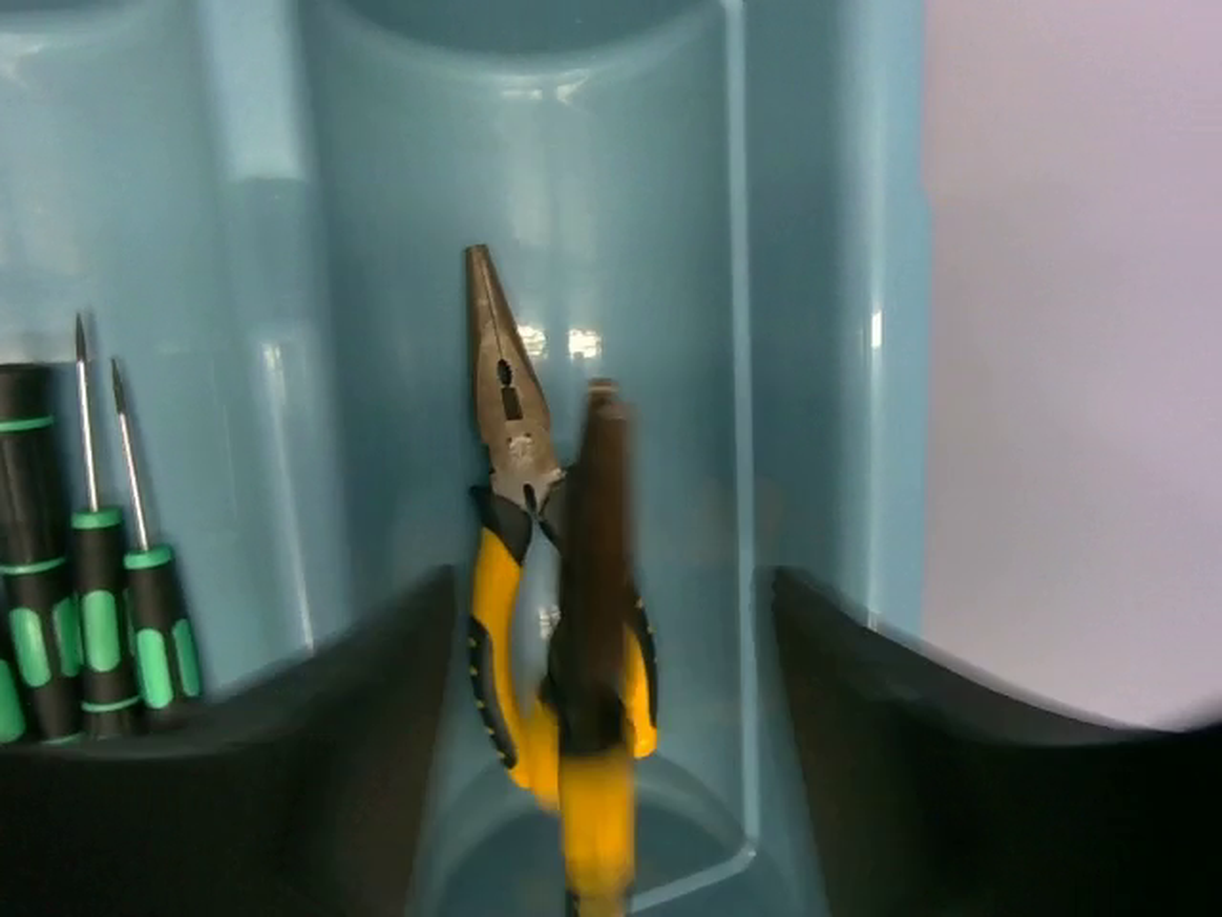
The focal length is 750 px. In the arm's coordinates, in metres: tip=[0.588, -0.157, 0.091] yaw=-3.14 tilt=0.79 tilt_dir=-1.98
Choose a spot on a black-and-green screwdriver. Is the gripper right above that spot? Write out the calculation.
Black-and-green screwdriver: pixel (107, 679)
Going straight down, the gripper lands at: (526, 523)
Offset right in the image ~ -0.105 m
Offset up in the image ~ -0.036 m
Image right, in the arm's axes = (cos(yaw), sin(yaw)) = (cos(-3.14), sin(-3.14)) = (-1.000, -0.002)
Image up, in the arm's axes = (-sin(yaw), cos(yaw)) = (0.002, -1.000)
Move = offset right * image right + offset up * image up = -0.105 * (-1.000, -0.002) + (-0.036) * (0.002, -1.000) = (0.105, 0.036) m
Goal = tip + move = (0.588, -0.157) + (0.105, 0.036) = (0.693, -0.121) m
Distance to move = sqrt(0.105**2 + 0.036**2) = 0.111 m
Lined up (within 0.02 m)? 0.111 >= 0.02, so no
